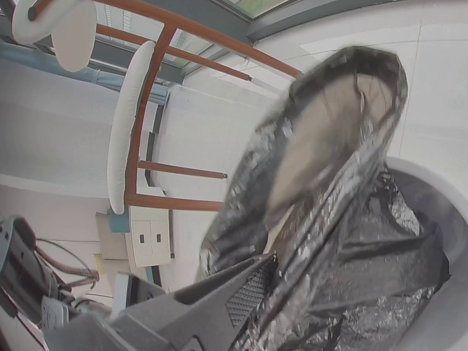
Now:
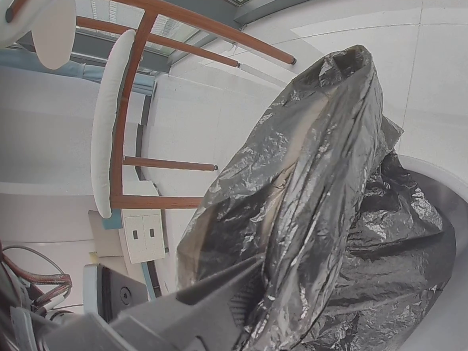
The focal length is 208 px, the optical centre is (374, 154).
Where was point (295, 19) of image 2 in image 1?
[304, 36]
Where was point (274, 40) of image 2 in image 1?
[284, 56]
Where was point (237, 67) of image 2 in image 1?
[249, 81]
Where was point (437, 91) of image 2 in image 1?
[435, 104]
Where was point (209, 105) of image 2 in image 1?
[221, 116]
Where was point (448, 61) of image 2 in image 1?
[445, 75]
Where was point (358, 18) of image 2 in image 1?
[362, 36]
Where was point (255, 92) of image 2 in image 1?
[266, 106]
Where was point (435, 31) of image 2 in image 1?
[433, 47]
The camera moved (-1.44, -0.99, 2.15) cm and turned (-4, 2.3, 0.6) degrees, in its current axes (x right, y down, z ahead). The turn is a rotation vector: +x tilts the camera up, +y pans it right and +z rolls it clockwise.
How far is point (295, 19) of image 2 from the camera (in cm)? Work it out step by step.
In image 1: (304, 36)
Lens distortion: too large to triangulate
Estimated depth ≈ 55.0 cm
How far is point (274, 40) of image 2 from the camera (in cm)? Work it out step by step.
In image 1: (284, 56)
Lens distortion: too large to triangulate
Estimated depth ≈ 58.7 cm
